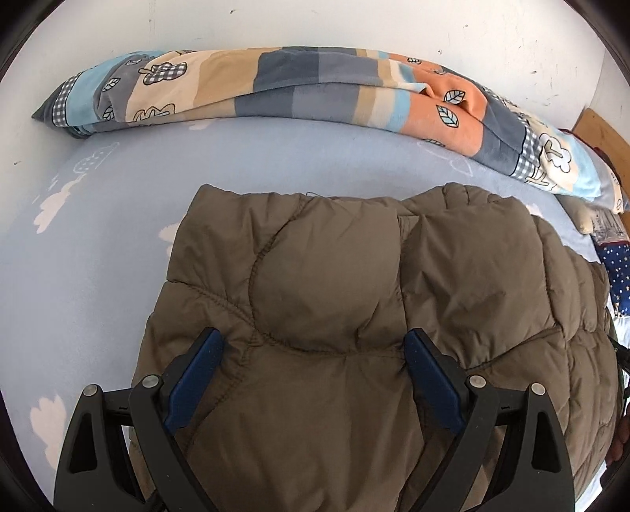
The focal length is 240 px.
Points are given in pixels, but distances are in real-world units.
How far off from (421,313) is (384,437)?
6.1 centimetres

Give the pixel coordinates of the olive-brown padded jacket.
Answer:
(335, 284)

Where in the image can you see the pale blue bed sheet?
[98, 244]

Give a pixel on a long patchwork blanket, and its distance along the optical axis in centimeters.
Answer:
(275, 86), 33.2 centimeters

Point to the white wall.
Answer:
(315, 23)

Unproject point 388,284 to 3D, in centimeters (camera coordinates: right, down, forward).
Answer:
(3.4, 1.0, 10.8)

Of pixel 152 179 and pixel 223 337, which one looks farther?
pixel 152 179

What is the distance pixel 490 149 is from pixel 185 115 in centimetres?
61.4

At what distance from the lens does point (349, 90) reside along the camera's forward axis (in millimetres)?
334

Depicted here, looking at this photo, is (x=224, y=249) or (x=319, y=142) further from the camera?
(x=319, y=142)

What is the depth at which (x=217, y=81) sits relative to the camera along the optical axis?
323 millimetres

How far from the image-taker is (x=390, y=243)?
114mm

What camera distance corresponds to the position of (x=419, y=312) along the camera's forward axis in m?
0.11

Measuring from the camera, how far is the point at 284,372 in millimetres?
102

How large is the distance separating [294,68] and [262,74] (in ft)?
0.19

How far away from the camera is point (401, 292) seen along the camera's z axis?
4.38 inches

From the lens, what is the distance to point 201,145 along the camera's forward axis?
0.33 metres

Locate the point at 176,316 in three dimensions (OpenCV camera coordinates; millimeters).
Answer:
(-68, 26, 105)

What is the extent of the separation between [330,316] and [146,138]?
50.0cm

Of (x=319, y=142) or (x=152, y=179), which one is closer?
(x=152, y=179)

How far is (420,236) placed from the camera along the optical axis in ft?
0.39
